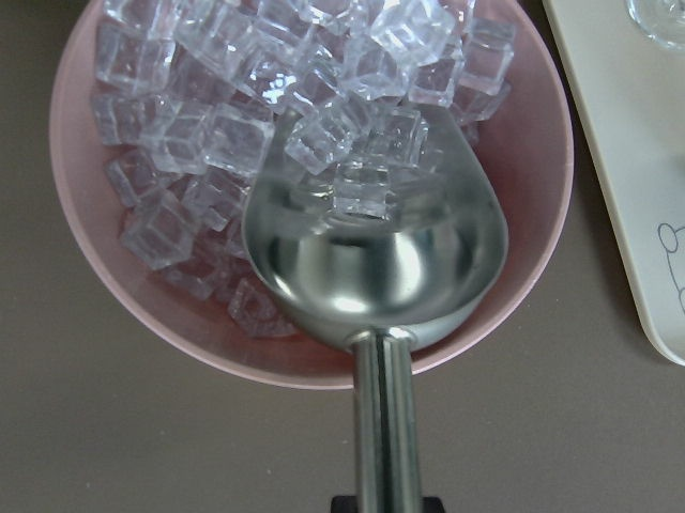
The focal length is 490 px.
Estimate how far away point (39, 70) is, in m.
0.272
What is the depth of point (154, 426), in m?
0.250
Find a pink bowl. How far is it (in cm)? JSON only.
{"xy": [524, 150], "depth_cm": 22.1}
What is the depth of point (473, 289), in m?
0.141
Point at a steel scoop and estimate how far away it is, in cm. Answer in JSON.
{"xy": [377, 288], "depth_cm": 13.3}
